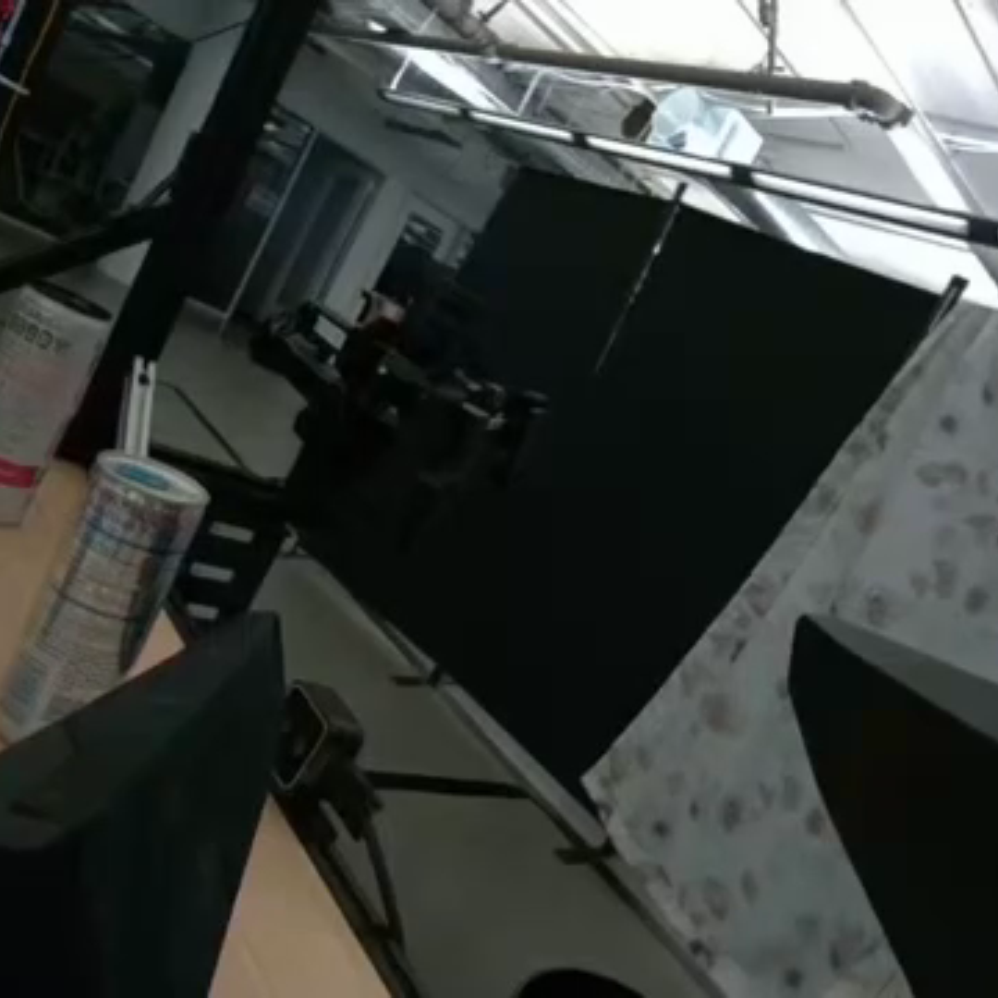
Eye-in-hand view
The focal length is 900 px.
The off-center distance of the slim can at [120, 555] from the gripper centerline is 163 millimetres left.
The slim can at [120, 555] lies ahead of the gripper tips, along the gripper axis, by 263 millimetres.
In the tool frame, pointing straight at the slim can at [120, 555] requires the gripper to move down.
